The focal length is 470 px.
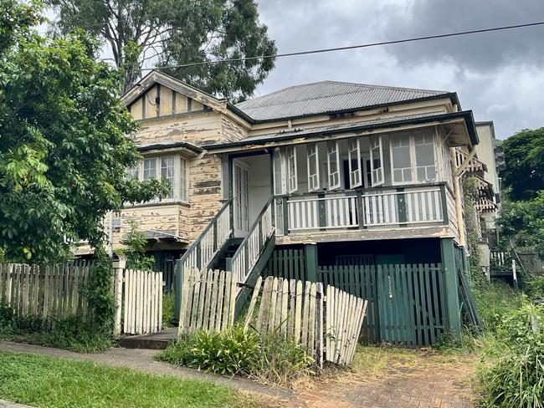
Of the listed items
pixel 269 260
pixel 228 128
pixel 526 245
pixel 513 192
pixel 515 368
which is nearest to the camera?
pixel 515 368

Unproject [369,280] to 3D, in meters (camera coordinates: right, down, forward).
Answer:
(2.20, 1.73, 10.49)

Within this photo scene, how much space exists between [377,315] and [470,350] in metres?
2.00

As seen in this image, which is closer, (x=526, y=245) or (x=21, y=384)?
(x=21, y=384)

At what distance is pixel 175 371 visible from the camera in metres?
6.74

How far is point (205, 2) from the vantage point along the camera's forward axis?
1077 inches

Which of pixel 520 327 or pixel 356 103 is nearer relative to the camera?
pixel 520 327

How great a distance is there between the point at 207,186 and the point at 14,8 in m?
7.70

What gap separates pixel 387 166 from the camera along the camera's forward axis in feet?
41.1

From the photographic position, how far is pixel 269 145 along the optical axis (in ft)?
40.7

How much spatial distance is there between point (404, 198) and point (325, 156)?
2927 mm

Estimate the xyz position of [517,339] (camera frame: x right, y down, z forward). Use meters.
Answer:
(2.93, 1.61, 5.54)

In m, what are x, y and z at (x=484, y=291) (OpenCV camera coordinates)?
(6.77, 2.79, 14.84)

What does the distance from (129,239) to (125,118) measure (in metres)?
2.96

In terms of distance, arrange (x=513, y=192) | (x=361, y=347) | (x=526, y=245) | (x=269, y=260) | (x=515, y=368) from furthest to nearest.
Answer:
(x=513, y=192) > (x=526, y=245) > (x=269, y=260) > (x=361, y=347) > (x=515, y=368)

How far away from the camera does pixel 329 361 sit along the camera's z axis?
7234 millimetres

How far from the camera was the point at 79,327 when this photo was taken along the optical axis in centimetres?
854

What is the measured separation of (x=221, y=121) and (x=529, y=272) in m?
16.0

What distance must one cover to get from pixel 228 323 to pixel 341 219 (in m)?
4.82

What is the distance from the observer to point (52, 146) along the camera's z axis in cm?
645

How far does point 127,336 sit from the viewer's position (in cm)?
883

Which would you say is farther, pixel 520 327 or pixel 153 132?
pixel 153 132

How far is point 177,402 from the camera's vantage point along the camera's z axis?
5.18 m
